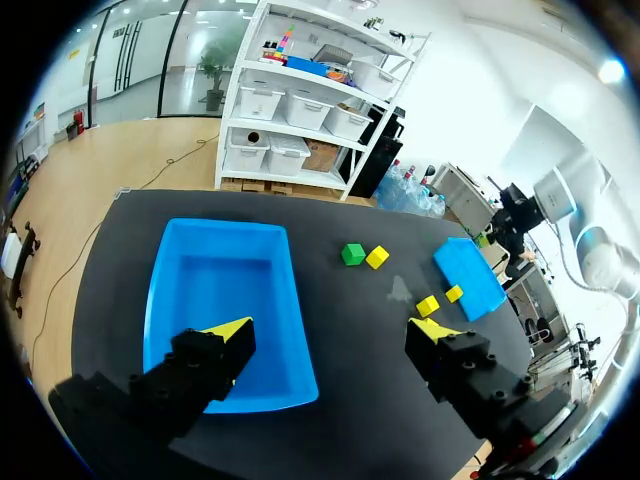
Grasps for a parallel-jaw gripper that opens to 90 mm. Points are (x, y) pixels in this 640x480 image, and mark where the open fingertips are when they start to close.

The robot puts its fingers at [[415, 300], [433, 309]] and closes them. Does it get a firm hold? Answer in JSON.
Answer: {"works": true}

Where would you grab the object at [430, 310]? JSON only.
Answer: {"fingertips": [[419, 296], [431, 320]]}

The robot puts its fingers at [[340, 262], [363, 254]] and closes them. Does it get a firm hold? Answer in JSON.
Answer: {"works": true}

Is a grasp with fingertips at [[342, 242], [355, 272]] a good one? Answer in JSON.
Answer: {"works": true}

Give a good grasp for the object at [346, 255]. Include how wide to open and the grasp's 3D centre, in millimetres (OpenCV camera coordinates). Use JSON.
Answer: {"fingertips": [[343, 244], [355, 271]], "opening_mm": 65, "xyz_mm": [38, 24, 401]}

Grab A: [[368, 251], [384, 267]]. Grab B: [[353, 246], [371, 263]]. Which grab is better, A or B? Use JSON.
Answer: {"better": "A", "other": "finger_hits_object"}

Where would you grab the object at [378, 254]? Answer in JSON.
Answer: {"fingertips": [[366, 251], [384, 268]]}

